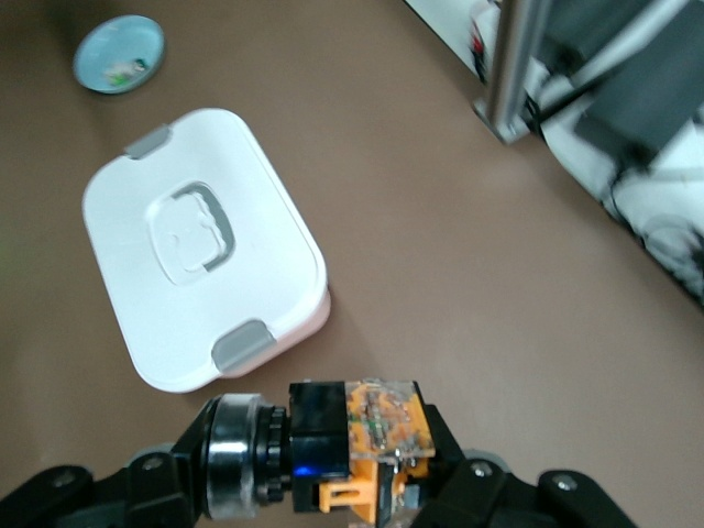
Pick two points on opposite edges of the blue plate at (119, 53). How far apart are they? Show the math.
Physical span ≈ 19.0 cm
Opposite edges: (87, 87), (154, 20)
Span in the image = √((154 − 87)² + (87 − 20)²) = 95 px
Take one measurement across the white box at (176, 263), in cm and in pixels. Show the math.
Physical span ≈ 24.3 cm
Opposite edges: (109, 297), (294, 205)
Span in the image = √((294 − 109)² + (297 − 205)²) = 207 px
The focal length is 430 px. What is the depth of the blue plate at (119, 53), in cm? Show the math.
Depth = focal length × physical span / span in the image = 430 × 19.0 / 95 = 86.0 cm
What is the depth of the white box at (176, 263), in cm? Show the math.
Depth = focal length × physical span / span in the image = 430 × 24.3 / 207 = 50.5 cm
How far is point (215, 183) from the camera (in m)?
0.519
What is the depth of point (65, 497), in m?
0.096
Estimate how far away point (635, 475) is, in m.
0.471
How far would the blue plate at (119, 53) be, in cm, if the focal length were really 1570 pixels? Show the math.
Depth = focal length × physical span / span in the image = 1570 × 19.0 / 95 = 314.0 cm
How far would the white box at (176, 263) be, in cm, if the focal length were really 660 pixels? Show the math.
Depth = focal length × physical span / span in the image = 660 × 24.3 / 207 = 77.5 cm
